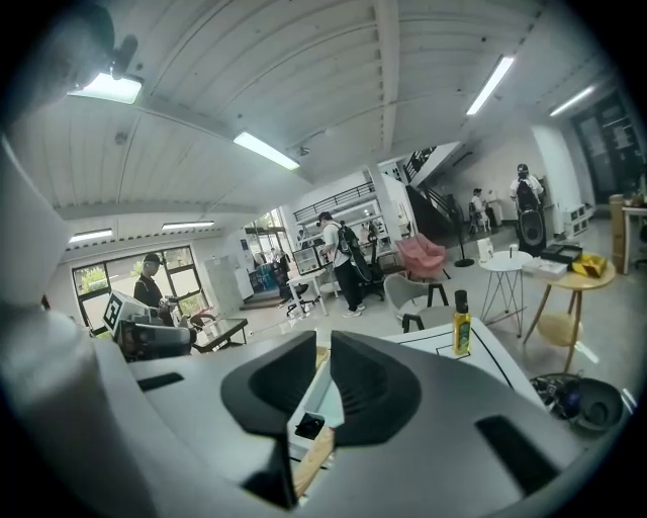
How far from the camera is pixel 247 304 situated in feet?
14.893

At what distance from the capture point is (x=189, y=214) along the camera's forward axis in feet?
8.431

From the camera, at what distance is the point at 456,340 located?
1.055ft

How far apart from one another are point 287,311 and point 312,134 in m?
3.382

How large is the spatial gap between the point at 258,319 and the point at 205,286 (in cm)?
220.6

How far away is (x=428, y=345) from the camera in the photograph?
41.4 cm

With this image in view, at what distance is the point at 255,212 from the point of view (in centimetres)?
406.6

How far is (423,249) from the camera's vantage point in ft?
8.204

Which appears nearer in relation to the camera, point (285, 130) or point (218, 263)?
point (285, 130)

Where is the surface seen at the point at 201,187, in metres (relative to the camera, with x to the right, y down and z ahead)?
(-2.182, -1.227, 2.169)

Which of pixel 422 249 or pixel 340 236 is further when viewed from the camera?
pixel 422 249

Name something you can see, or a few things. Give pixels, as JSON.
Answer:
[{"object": "pan", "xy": [309, 426]}]

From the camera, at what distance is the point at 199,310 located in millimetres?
3773

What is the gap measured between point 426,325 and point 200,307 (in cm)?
546.4

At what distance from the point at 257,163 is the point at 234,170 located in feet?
1.343

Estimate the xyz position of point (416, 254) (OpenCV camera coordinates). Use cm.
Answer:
(160.2, -3.2, 242.7)

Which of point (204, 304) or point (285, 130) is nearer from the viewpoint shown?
point (285, 130)

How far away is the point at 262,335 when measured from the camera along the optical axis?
2.417m
